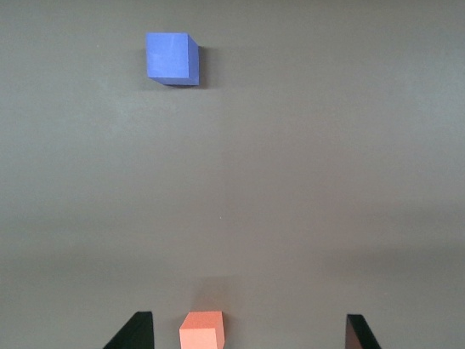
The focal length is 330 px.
> Does the purple block at column 172, row 58 lie closer than 70 cm to the tips of the claw? Answer yes or no.
Yes.
> Distance from the jaw tips to the orange block at column 203, row 336 along the approach axis? Reply in plain English.
35.6 cm along the approach axis.
> how far left-right is the orange block at column 203, row 336 relative to the hand
Reply in plain English.
Maybe 10.2 cm left.
> Using the camera on my hand, how far up or down is the orange block at column 203, row 336 from where I point? Reply in plain English.
A correction of 20.7 cm down.
